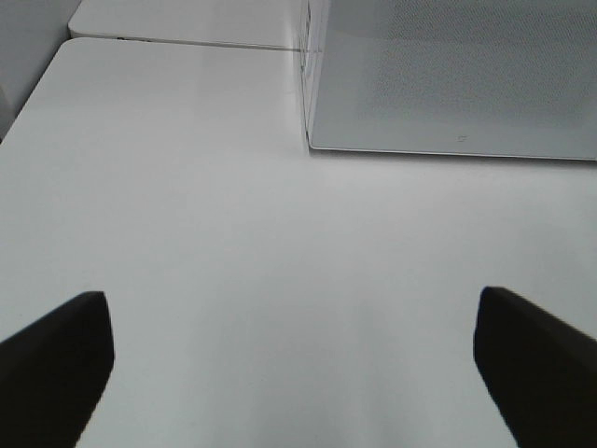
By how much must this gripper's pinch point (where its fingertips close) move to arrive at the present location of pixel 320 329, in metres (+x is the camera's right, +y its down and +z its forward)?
(0.020, 0.076, 0.277)

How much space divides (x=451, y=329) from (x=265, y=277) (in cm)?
17.2

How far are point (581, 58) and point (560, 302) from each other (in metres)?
0.251

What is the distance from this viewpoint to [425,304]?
1.378ft

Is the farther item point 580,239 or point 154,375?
point 580,239

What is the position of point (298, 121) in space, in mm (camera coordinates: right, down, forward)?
(3, -108, 610)

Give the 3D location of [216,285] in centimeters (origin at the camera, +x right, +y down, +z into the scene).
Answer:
(-7.4, 7.5, 42.4)

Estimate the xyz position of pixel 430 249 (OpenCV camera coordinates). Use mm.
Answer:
(134, 46, 464)

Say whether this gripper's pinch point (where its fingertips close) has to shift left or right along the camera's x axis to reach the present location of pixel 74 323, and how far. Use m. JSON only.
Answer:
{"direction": "left", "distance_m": 0.048}

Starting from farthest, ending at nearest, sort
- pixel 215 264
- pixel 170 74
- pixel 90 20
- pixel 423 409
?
pixel 90 20 > pixel 170 74 > pixel 215 264 > pixel 423 409

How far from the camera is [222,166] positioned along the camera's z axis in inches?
21.26

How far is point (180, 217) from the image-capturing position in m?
0.481

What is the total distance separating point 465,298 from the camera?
0.426 m

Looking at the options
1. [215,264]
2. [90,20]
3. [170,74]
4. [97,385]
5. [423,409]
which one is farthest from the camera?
[90,20]

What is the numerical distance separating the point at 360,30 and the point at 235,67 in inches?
11.84

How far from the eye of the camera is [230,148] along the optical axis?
56.4 cm

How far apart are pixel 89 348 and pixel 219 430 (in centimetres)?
26.5

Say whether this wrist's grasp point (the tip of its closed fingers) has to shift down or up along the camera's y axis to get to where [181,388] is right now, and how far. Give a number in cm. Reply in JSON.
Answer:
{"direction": "down", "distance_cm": 11.1}

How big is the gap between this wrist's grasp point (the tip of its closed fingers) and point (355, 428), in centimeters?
26.4

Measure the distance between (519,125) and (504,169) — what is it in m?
0.054

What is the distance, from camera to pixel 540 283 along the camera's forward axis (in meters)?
0.443

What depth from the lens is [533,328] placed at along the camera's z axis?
0.319 ft

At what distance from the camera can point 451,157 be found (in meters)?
0.570

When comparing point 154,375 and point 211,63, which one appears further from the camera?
point 211,63

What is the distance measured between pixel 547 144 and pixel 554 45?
0.133m

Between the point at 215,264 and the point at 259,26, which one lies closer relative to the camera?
the point at 215,264

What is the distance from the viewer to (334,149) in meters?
0.564
